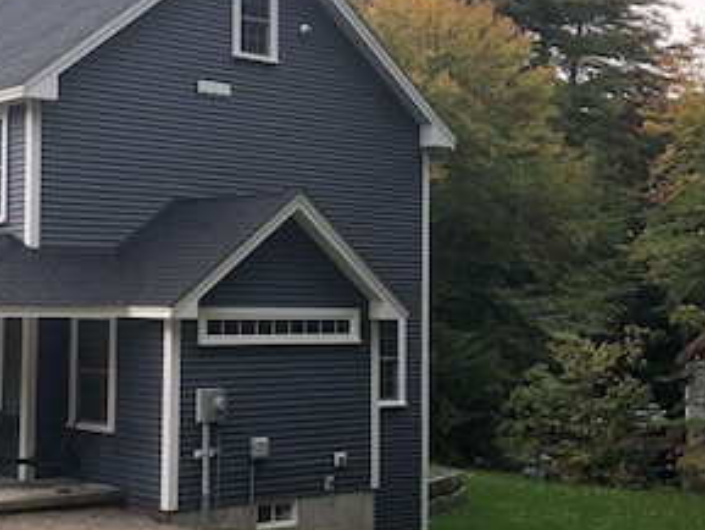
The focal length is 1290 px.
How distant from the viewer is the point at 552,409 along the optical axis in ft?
99.5

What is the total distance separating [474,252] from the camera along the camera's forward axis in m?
34.8

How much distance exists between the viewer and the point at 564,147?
3869 cm

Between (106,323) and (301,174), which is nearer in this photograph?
(106,323)

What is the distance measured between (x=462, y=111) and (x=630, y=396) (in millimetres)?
9145

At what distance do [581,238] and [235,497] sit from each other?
2172cm

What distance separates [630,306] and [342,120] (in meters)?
22.1

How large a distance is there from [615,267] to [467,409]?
759 centimetres

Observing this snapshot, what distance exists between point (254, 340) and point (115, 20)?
5.04 m

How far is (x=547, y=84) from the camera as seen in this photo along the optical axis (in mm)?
36641

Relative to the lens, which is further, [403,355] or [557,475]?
[557,475]

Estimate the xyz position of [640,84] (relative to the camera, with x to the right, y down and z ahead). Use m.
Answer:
(9.92, -6.19, 45.69)

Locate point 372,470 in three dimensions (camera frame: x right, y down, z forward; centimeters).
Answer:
(27, 287, 1794)

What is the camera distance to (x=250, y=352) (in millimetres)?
16467

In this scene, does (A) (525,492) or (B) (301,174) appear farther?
(A) (525,492)

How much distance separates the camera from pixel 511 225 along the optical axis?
34.6 meters

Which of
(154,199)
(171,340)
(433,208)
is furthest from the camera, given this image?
(433,208)

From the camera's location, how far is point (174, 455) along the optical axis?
15583mm

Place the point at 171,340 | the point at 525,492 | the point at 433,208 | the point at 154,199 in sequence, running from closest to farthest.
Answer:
the point at 171,340
the point at 154,199
the point at 525,492
the point at 433,208

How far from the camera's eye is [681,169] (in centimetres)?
3168

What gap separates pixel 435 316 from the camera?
35036 millimetres

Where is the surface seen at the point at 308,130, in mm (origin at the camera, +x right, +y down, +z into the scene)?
(-702, -2111, 20618)

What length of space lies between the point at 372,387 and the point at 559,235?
19206mm
